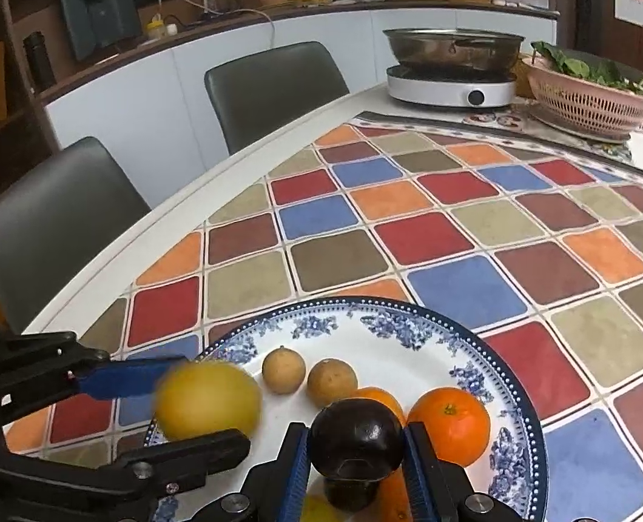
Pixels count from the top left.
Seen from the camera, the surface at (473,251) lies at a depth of 288 mm.
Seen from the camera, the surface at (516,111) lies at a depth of 603 mm.
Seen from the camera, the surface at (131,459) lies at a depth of 97 mm.
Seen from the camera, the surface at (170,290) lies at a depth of 320 mm.
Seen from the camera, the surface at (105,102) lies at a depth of 784 mm.
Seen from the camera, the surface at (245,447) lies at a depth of 124 mm.
